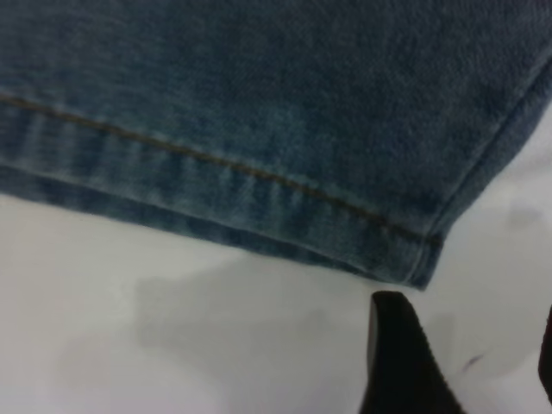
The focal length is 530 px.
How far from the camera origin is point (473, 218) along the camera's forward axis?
15.3cm

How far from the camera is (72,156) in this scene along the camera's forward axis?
0.450ft

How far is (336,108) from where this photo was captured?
0.13 metres

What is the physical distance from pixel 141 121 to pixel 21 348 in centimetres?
7.9

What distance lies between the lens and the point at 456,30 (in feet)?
0.41

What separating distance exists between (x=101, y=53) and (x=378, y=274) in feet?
0.31

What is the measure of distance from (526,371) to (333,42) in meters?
0.12

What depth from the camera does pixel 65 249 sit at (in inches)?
5.86

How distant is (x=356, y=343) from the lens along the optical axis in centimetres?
16.5

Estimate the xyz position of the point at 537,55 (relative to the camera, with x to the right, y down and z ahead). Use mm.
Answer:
(60, -37, 126)

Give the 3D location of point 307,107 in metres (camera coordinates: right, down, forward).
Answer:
(0.007, -0.027, 0.134)

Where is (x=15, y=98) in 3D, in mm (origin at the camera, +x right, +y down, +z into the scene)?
(-65, -28, 131)

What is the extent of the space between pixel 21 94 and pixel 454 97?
10.6cm

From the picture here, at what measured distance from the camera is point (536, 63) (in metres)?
0.13

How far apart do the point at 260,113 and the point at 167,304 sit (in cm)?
6.4

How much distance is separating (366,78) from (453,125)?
0.03 m

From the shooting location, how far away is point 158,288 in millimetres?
155

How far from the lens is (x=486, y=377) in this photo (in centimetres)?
16.6
